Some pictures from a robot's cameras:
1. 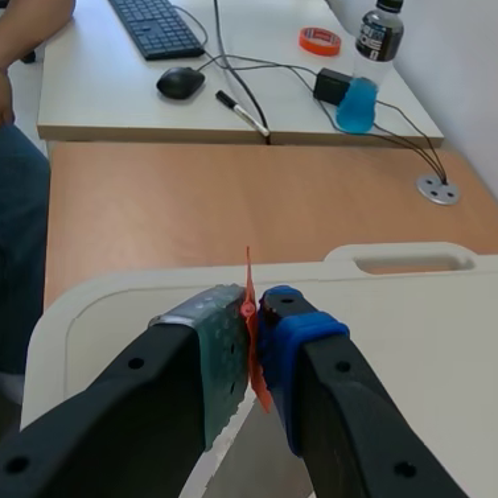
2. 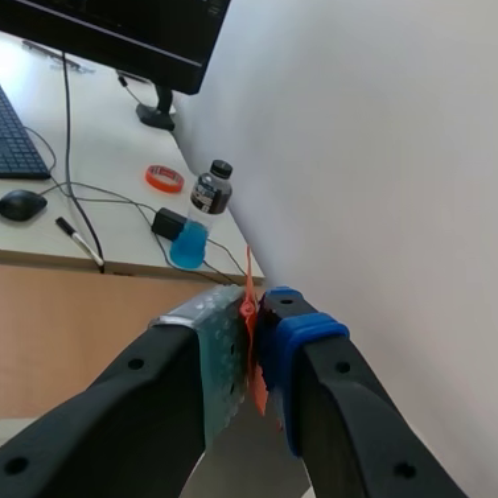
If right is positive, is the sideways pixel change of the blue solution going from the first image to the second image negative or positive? negative
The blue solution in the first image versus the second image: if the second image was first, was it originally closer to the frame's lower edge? yes
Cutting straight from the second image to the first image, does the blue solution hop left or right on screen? right
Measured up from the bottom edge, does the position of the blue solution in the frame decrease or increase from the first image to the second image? decrease
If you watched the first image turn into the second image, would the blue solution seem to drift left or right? left
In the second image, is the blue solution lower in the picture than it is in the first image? yes
